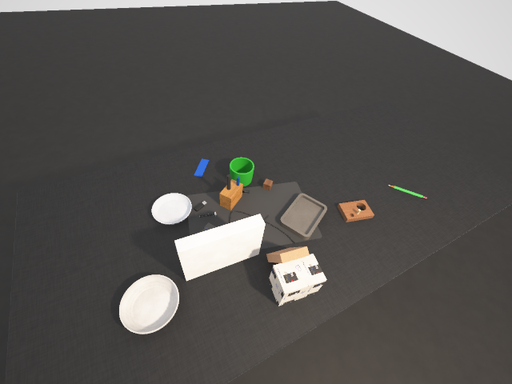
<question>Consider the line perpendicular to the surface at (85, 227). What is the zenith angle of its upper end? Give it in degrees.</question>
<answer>Approximately 0 degrees</answer>
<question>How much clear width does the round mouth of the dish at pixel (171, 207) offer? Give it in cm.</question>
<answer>Approximately 11.4cm</answer>
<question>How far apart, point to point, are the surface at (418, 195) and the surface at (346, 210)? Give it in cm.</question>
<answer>Approximately 31.3cm</answer>
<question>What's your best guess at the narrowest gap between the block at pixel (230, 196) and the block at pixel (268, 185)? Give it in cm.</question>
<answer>Approximately 8.1cm</answer>
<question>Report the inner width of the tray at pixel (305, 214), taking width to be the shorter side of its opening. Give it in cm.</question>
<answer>Approximately 8.7cm</answer>
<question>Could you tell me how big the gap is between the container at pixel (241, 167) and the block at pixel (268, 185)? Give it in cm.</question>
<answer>Approximately 4.6cm</answer>
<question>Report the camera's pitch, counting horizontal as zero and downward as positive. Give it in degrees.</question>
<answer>Approximately 49 degrees</answer>
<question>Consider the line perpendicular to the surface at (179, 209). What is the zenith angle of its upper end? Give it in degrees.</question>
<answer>Approximately 0 degrees</answer>
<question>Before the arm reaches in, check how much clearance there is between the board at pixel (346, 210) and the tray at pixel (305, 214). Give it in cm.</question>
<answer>Approximately 5.0cm</answer>
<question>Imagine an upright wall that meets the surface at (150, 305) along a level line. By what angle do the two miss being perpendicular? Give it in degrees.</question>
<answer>Approximately 0 degrees</answer>
